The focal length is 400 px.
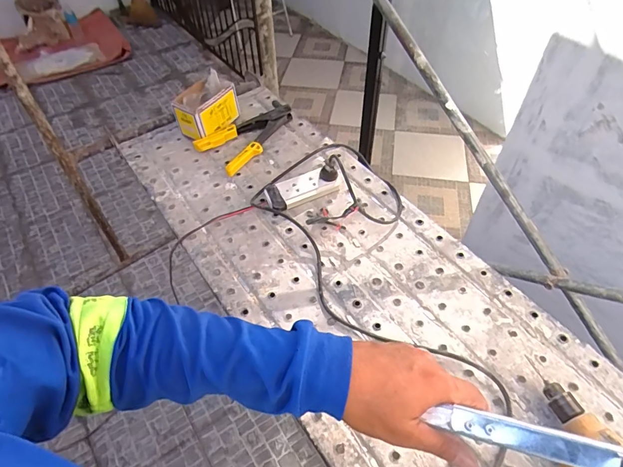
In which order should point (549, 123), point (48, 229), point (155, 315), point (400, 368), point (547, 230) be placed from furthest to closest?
point (48, 229)
point (547, 230)
point (549, 123)
point (155, 315)
point (400, 368)

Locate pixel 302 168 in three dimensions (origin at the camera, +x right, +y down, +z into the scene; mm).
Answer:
(-20, -145, 892)

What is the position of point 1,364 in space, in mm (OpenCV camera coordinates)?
(-185, 78, 237)

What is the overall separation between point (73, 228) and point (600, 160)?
2.257 meters

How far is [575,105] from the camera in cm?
71.1

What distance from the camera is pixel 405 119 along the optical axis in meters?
2.808

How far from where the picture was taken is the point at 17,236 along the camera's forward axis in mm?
2018

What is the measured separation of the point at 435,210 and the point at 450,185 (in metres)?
0.222

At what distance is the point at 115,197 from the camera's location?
2.284 m

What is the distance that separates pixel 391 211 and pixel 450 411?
54.7 cm

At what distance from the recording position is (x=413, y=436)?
29.1 cm

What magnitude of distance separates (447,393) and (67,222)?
231.4 centimetres

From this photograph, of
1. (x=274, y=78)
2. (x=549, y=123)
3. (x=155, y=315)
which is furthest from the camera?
(x=274, y=78)

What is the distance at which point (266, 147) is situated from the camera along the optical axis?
3.108 ft

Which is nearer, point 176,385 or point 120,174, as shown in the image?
point 176,385

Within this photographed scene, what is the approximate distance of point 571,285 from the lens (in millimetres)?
661

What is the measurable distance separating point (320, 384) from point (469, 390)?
125 millimetres

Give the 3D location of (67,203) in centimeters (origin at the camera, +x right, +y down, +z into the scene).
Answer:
(-134.7, -16.4, 220.0)

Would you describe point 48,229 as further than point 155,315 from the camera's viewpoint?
Yes

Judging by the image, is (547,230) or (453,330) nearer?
(453,330)

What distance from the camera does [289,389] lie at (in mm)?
289

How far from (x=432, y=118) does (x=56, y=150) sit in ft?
7.889

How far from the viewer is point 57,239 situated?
80.12 inches
